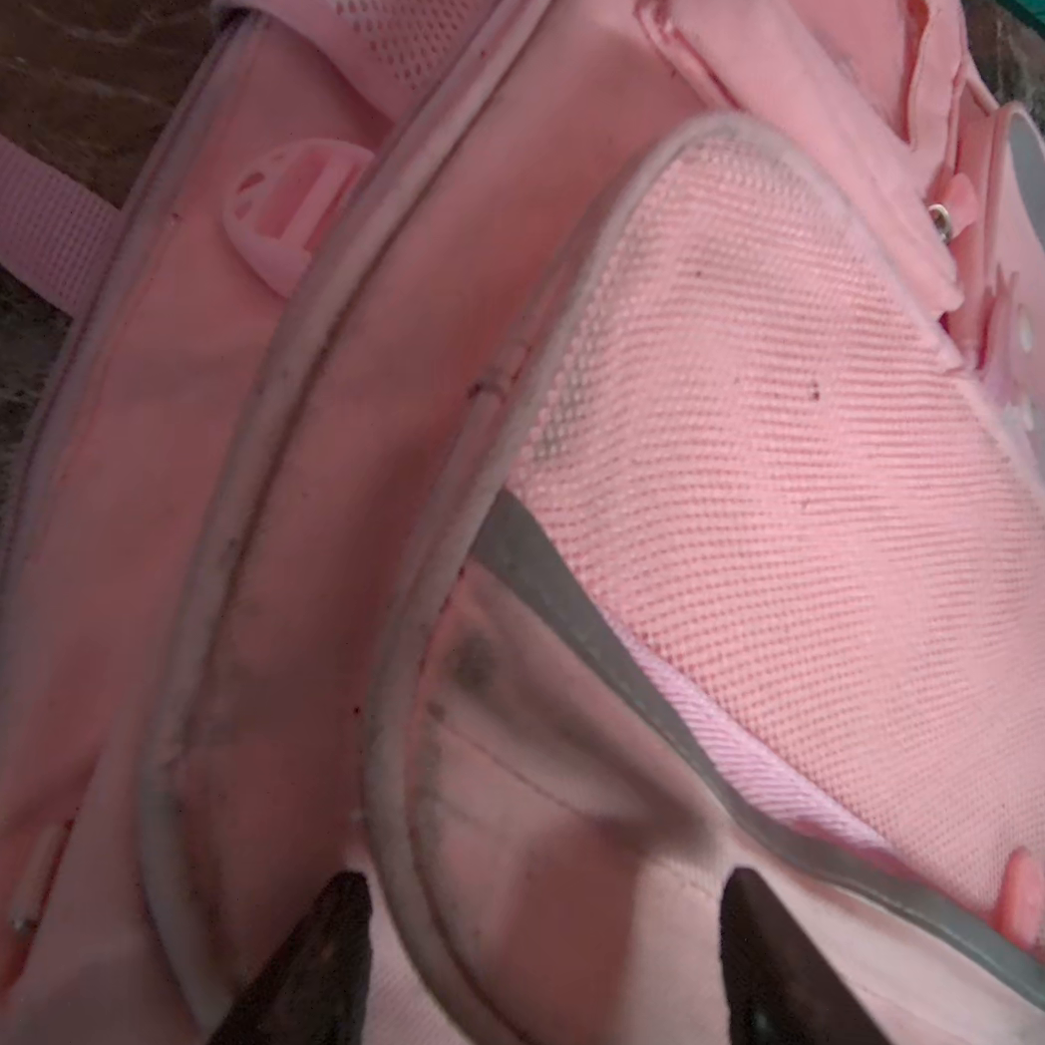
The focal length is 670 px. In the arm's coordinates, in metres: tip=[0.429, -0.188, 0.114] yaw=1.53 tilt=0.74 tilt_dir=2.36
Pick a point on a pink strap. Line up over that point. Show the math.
Pink strap: pixel (36, 233)
Going straight down, the gripper lands at: (533, 911)
Offset right in the picture ≈ -0.067 m
Offset up in the picture ≈ 0.110 m
Picture right, in the arm's axes = (cos(yaw), sin(yaw)) = (cos(1.53), sin(1.53)) = (0.041, 0.999)
Picture up, in the arm's axes = (-sin(yaw), cos(yaw)) = (-0.999, 0.041)
Move = offset right × picture right + offset up × picture up = -0.067 × (0.041, 0.999) + 0.110 × (-0.999, 0.041) = (-0.113, -0.062) m
Goal = tip + move = (0.429, -0.188) + (-0.113, -0.062) = (0.316, -0.250) m
Length of the move = √((-0.113)² + (-0.062)²) = 0.129 m
Lined up already (within 0.02 m)? 0.129 ≥ 0.02, so no
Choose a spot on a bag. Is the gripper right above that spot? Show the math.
Bag: pixel (574, 549)
Going straight down, the gripper lands at: (533, 911)
Offset right in the picture ≈ 0.004 m
Offset up in the picture ≈ 0.047 m
Picture right, in the arm's axes = (cos(yaw), sin(yaw)) = (cos(1.53), sin(1.53)) = (0.041, 0.999)
Picture up, in the arm's axes = (-sin(yaw), cos(yaw)) = (-0.999, 0.041)
Move = offset right × picture right + offset up × picture up = 0.004 × (0.041, 0.999) + 0.047 × (-0.999, 0.041) = (-0.047, 0.006) m
Goal = tip + move = (0.429, -0.188) + (-0.047, 0.006) = (0.382, -0.182) m
Length of the move = √((-0.047)² + 0.006²) = 0.047 m
Lined up (within 0.02 m)? 0.047 ≥ 0.02, so no
